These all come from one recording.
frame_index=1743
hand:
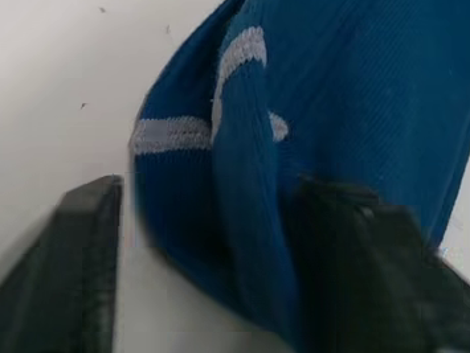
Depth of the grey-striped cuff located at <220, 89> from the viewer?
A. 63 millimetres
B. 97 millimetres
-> B
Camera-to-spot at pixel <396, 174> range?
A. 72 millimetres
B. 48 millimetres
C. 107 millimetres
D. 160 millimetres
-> C
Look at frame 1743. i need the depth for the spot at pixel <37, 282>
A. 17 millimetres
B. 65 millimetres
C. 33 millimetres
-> B
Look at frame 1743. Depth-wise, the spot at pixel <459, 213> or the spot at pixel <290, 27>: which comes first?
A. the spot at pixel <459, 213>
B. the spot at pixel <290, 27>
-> B
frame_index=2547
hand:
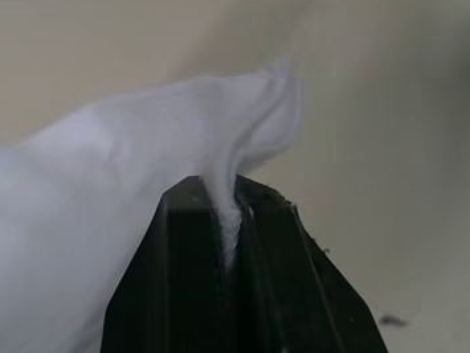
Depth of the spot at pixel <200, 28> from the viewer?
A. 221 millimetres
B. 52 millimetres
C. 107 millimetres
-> A
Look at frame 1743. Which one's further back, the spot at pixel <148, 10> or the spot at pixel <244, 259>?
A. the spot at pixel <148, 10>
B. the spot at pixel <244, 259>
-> A
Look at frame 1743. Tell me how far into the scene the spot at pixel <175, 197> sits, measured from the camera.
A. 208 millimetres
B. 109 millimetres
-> B
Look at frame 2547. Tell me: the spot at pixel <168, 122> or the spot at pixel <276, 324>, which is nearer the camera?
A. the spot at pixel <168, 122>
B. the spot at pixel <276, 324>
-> B
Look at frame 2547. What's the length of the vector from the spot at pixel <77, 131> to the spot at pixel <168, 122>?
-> 22 millimetres
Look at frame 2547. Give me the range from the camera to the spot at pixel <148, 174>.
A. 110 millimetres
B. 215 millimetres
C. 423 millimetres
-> A
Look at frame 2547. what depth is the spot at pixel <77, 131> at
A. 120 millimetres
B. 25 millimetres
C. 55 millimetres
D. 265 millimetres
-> A
